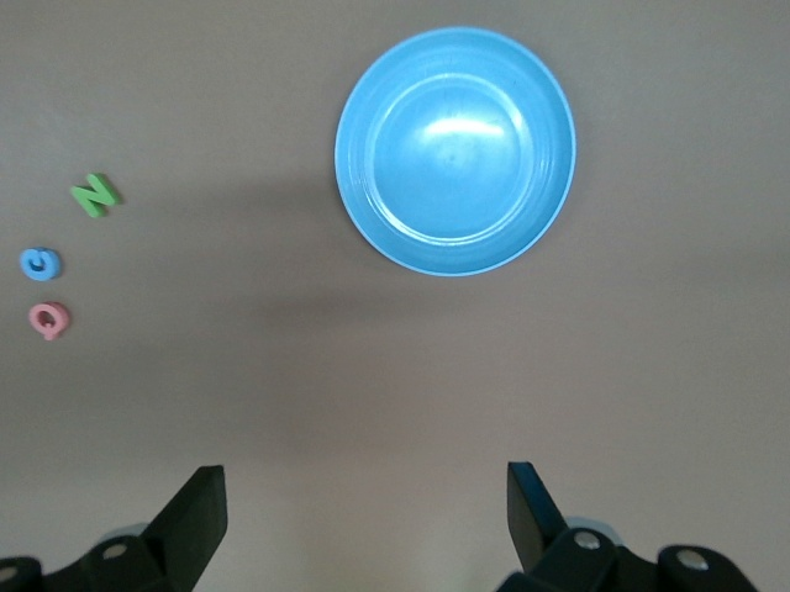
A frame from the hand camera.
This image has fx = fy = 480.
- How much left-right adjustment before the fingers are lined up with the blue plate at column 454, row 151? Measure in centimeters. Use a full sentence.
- The left-right offset of the blue plate at column 454, row 151 with respect to the end effector is 6 centimeters right.
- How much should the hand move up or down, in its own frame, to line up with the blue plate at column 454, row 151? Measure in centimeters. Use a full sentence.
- The gripper's vertical error to the blue plate at column 454, row 151, expressed in its own frame, is 16 centimeters up.
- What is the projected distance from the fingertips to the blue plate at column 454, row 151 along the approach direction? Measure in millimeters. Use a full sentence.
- To be level with the blue plate at column 454, row 151, the gripper must still advance 262 millimeters.
